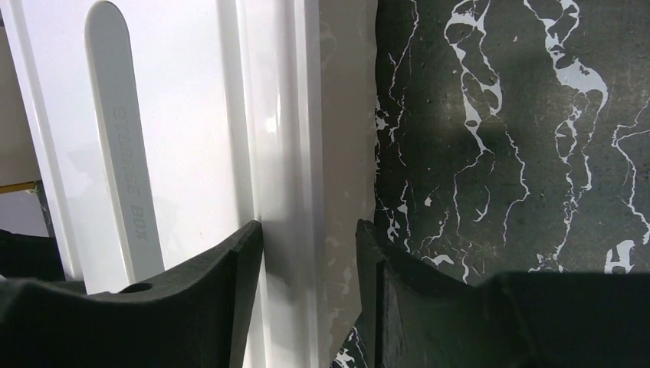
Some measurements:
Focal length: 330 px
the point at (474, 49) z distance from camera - 21.9 cm
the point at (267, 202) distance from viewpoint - 13.3 cm
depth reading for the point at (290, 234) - 13.2 cm
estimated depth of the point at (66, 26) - 16.9 cm
